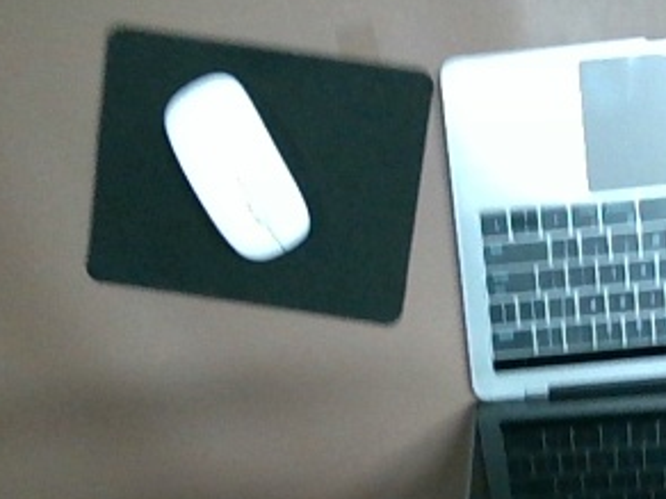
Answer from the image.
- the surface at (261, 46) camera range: 57.3 cm
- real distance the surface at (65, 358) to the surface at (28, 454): 7.2 cm
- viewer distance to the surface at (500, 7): 54.4 cm
